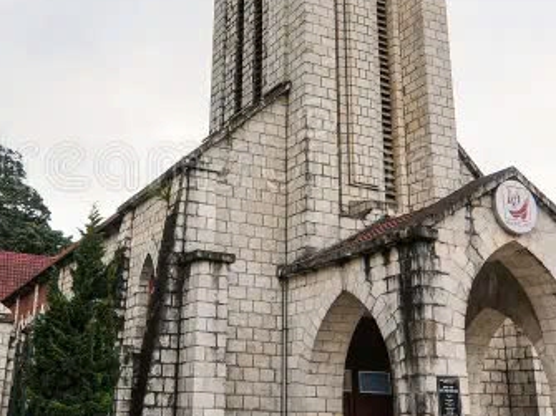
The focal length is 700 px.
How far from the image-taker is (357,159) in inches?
551

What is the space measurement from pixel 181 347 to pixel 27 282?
578 inches

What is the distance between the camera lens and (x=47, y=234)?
40292 millimetres

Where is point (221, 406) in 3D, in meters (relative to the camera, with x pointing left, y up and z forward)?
(0.92, -3.14, 11.42)

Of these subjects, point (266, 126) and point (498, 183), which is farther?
point (266, 126)

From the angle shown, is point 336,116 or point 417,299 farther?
point 336,116

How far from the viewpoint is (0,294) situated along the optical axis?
28508mm

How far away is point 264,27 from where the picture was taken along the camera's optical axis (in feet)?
51.3

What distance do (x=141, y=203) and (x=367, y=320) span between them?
16.6 ft

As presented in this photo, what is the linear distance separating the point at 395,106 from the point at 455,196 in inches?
200

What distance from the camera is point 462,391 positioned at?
9.65 metres

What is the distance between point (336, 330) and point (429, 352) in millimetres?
2734

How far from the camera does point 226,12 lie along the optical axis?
1739 centimetres

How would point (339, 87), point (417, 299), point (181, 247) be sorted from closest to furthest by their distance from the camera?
point (417, 299) < point (181, 247) < point (339, 87)

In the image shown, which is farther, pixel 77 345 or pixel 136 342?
pixel 136 342

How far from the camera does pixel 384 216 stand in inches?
541

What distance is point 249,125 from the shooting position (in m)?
13.3

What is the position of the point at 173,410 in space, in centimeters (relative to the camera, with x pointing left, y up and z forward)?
(173, -329, 1169)

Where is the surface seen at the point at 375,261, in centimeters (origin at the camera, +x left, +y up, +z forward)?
(-144, -77, 1072)

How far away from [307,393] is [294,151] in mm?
4393

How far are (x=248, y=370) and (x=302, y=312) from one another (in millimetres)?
1354

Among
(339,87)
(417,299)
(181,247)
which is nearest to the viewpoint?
(417,299)

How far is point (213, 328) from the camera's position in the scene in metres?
11.6
